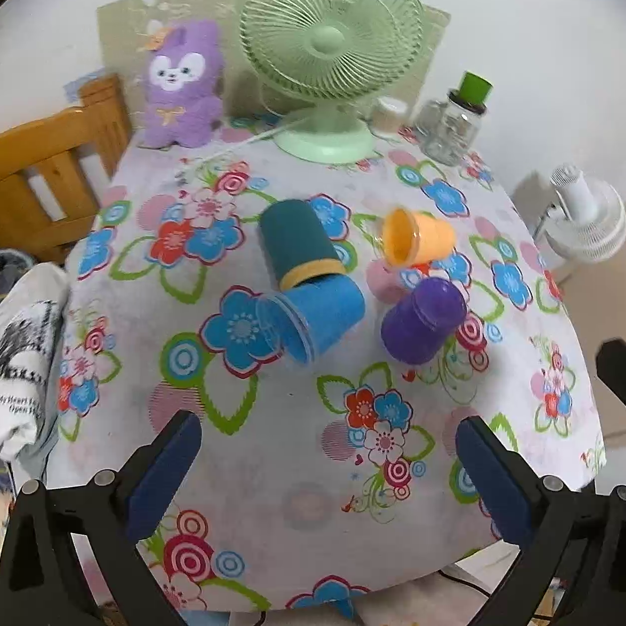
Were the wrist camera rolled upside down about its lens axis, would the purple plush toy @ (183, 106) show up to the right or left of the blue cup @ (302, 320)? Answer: right
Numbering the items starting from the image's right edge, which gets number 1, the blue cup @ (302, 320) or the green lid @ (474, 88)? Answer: the green lid
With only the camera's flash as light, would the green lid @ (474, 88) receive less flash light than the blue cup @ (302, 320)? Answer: yes
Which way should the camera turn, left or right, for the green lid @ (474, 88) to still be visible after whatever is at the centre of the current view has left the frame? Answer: right
